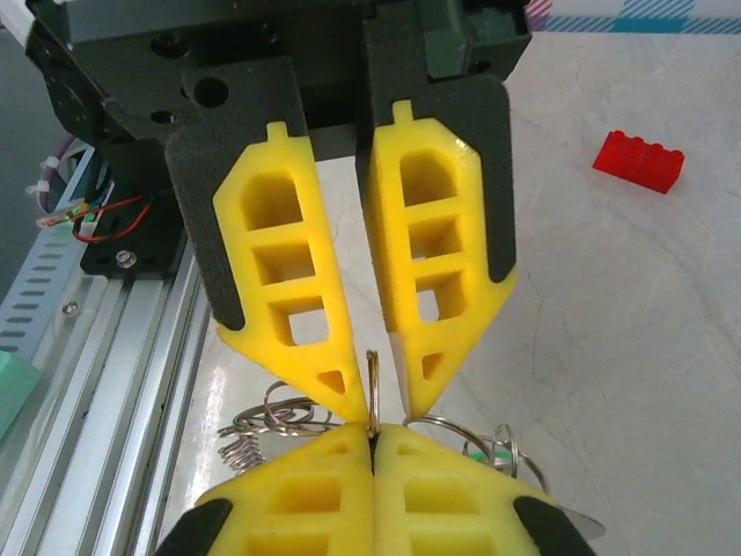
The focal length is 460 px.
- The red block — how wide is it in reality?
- about 34 mm
